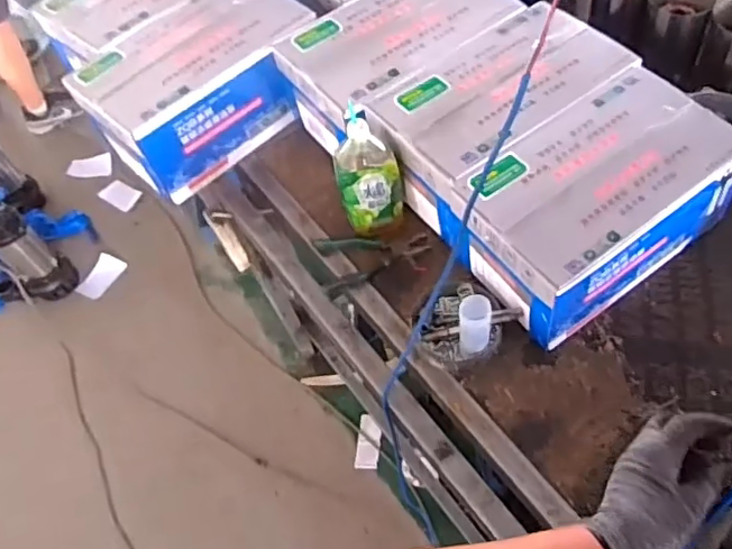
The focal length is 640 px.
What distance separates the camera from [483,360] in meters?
0.951

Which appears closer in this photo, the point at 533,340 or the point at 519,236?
the point at 519,236

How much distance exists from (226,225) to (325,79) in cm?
45.7

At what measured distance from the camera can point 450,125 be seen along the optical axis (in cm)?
101.7

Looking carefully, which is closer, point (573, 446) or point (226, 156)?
point (573, 446)

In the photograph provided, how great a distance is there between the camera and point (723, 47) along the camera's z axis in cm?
113.6

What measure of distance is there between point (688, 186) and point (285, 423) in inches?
51.47

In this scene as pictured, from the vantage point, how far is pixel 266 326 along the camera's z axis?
205.9cm

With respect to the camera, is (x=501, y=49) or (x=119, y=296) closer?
(x=501, y=49)

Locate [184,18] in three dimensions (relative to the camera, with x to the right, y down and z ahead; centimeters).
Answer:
(-32.5, -46.9, 127.3)

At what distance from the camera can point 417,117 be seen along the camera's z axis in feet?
3.399

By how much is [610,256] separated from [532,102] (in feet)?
1.042

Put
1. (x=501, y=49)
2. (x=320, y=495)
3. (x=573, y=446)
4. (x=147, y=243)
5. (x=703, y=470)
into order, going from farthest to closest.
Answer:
(x=147, y=243)
(x=320, y=495)
(x=501, y=49)
(x=573, y=446)
(x=703, y=470)

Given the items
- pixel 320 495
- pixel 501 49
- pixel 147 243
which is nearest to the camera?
pixel 501 49

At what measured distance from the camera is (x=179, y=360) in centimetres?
204.9

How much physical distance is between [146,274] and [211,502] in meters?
0.852

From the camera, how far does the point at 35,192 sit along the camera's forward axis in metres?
2.452

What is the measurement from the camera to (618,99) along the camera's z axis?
39.29 inches

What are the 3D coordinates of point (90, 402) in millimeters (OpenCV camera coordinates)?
(-803, 385, 2001)

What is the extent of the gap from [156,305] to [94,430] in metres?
0.438

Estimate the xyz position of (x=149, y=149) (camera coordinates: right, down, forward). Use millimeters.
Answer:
(-356, -206, 1155)

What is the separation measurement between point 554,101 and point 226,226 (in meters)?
0.755

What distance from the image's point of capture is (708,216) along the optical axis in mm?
988
